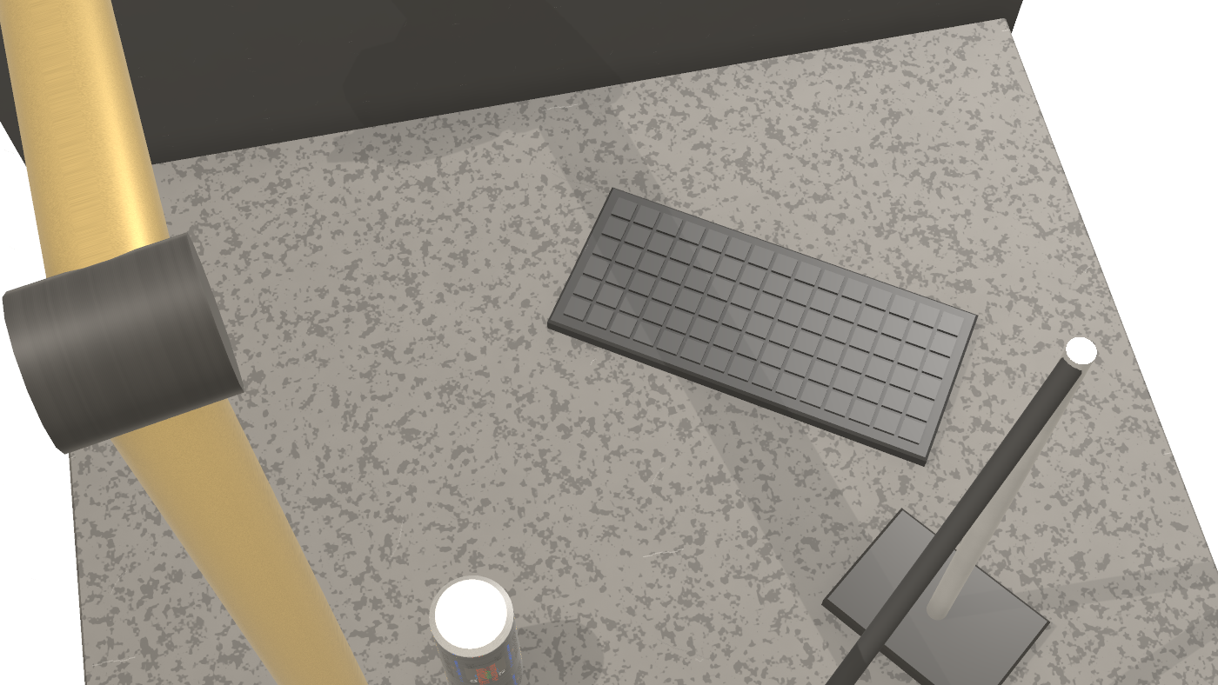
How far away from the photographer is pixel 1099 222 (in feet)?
7.699

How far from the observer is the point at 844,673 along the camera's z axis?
2.975 feet

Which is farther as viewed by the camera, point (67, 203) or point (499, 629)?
point (499, 629)

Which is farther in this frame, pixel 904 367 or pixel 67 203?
pixel 904 367

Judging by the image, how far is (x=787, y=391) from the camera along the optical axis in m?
1.260

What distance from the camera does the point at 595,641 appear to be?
119.2cm

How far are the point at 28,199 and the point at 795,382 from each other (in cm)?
147.2

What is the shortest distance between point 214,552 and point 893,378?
0.722 metres

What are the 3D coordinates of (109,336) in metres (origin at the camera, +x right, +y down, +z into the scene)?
(-0.146, -0.002, 0.496)

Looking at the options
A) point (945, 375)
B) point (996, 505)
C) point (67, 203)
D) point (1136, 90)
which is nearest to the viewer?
point (67, 203)

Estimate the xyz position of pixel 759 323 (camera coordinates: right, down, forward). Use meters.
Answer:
(0.114, -0.014, 1.285)

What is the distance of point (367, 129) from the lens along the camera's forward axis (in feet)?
4.540

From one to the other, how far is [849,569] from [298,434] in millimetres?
415

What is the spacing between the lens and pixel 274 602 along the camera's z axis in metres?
0.706

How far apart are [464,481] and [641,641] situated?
0.579 ft

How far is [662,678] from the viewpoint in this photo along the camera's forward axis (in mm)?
1181

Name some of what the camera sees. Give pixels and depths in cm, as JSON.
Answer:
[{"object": "keyboard", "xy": [766, 325], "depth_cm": 128.4}]

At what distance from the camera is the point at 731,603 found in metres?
1.205
